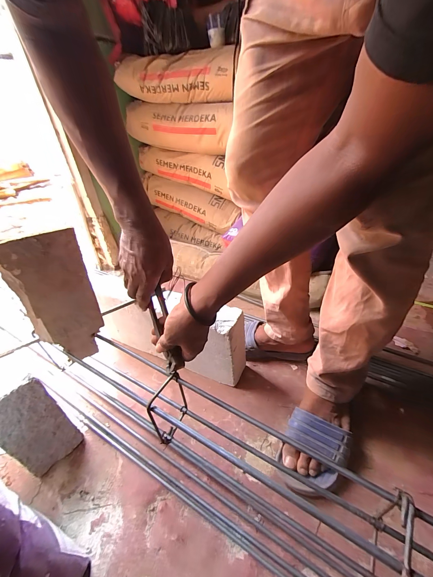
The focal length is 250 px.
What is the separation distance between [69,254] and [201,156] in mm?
904

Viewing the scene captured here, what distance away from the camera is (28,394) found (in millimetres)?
448

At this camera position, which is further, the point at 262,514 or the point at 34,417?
the point at 34,417

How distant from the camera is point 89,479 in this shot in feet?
1.603

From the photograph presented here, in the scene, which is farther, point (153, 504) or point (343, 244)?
point (153, 504)

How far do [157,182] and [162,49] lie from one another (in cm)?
46.4

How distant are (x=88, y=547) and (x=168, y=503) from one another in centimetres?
13.6

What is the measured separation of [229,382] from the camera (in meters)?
0.604

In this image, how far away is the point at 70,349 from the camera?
0.469 metres

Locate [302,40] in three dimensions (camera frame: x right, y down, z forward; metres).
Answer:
(0.114, -0.331, 0.333)

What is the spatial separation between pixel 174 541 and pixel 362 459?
1.162ft

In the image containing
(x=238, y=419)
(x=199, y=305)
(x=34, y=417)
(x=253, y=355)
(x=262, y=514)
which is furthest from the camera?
(x=253, y=355)

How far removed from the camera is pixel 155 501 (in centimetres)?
44.6

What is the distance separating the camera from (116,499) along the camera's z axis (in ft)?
1.492

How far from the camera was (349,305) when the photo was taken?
373 mm

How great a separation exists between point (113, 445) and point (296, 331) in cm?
47.2

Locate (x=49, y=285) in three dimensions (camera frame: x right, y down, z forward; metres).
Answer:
(-0.268, -0.004, 0.400)

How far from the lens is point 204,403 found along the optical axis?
1.928 feet

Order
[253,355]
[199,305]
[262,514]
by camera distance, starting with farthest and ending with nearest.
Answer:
[253,355], [262,514], [199,305]

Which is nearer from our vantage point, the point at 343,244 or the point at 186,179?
the point at 343,244

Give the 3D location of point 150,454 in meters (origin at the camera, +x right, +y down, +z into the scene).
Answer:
(-0.134, 0.339, 0.510)

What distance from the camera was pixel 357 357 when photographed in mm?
414

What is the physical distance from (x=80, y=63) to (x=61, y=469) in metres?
1.356
